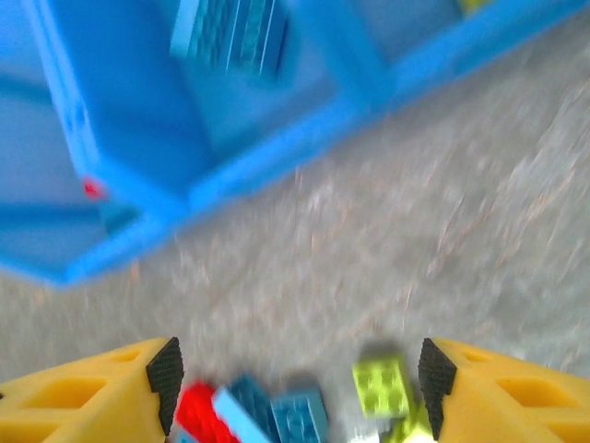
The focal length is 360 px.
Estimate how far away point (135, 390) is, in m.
0.070
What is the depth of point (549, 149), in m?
0.208
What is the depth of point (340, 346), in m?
0.265
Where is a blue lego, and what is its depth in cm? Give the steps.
Pixel: (298, 411)
Opposite edges: (276, 424), (325, 412)
Span in pixels = √((325 - 276)² + (424 - 412)²) = 50 px
Real span ≈ 3.7 cm
Distance = focal length · real span / span in pixels = 360 · 3.7 / 50 = 26.6 cm
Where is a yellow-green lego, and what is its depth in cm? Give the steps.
Pixel: (382, 380)
Opposite edges: (359, 395), (408, 382)
Span in pixels = √((408 - 359)² + (395 - 382)²) = 51 px
Real span ≈ 3.3 cm
Distance = focal length · real span / span in pixels = 360 · 3.3 / 51 = 23.3 cm
